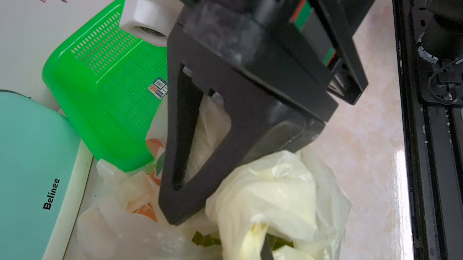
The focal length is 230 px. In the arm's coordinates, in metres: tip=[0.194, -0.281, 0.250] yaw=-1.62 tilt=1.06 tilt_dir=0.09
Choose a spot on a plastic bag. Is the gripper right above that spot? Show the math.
Plastic bag: at (287, 190)
Where the gripper would land: (244, 240)
Offset right in the image ≈ 0.020 m
Offset up in the image ≈ 0.013 m
Image right, in the arm's axes = (cos(yaw), sin(yaw)) = (cos(-1.62), sin(-1.62)) = (-0.049, -0.999)
Image up, in the arm's axes = (-sin(yaw), cos(yaw)) = (0.999, -0.049)
Move = offset right × image right + offset up × image up = 0.020 × (-0.049, -0.999) + 0.013 × (0.999, -0.049) = (0.012, -0.021) m
Target = tip + move = (0.194, -0.281) + (0.012, -0.021) = (0.206, -0.302) m
Distance to move = √(0.012² + (-0.021)²) = 0.024 m
Lined up (within 0.02 m)? 0.024 ≥ 0.02, so no
